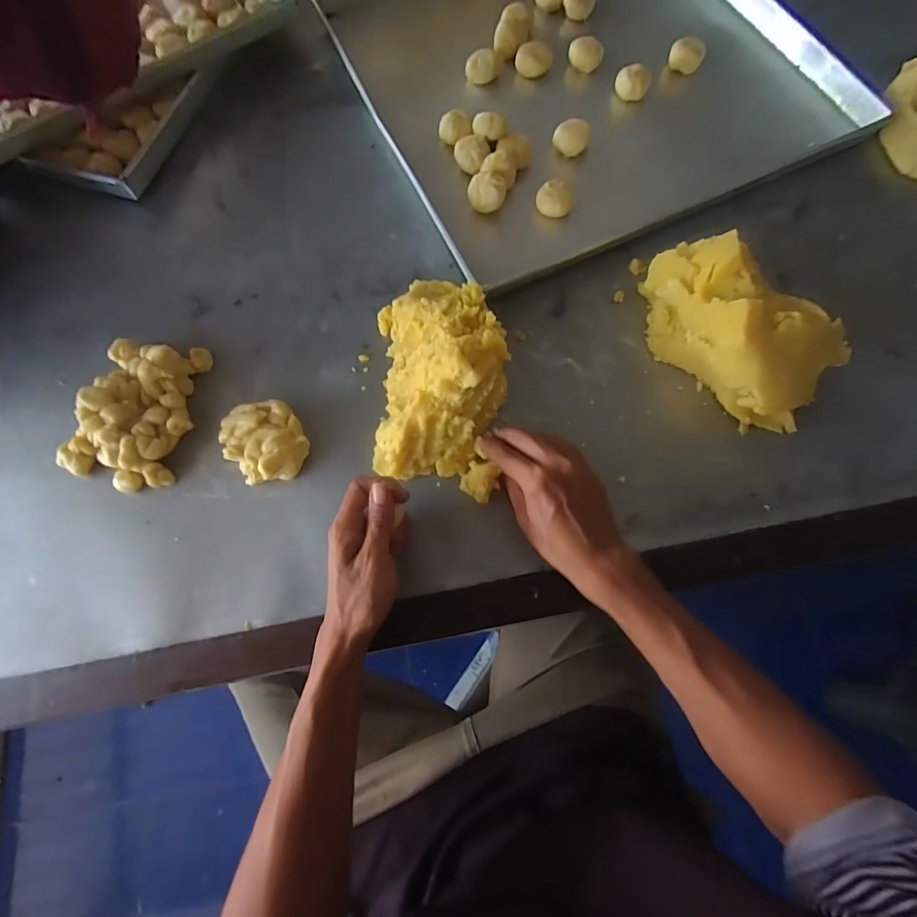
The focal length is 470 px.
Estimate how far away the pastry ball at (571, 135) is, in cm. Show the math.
Endpoints: (571, 118), (571, 158)
Actual span ~ 4.6 cm
Span in the image = 158 - 118 = 40 px
Depth = focal length * actual span / span in the image = 470 * 4.6 / 40 = 54.0 cm
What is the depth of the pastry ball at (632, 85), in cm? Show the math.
Endpoints: (632, 63), (632, 102)
Actual span ~ 4.6 cm
Span in the image = 102 - 63 = 39 px
Depth = focal length * actual span / span in the image = 470 * 4.6 / 39 = 55.4 cm
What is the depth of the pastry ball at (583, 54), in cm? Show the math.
Endpoints: (585, 35), (585, 73)
Actual span ~ 4.7 cm
Span in the image = 73 - 35 = 38 px
Depth = focal length * actual span / span in the image = 470 * 4.7 / 38 = 58.1 cm
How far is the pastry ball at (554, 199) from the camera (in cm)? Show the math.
Endpoints: (554, 178), (554, 219)
Actual span ~ 4.5 cm
Span in the image = 219 - 178 = 41 px
Depth = focal length * actual span / span in the image = 470 * 4.5 / 41 = 51.6 cm
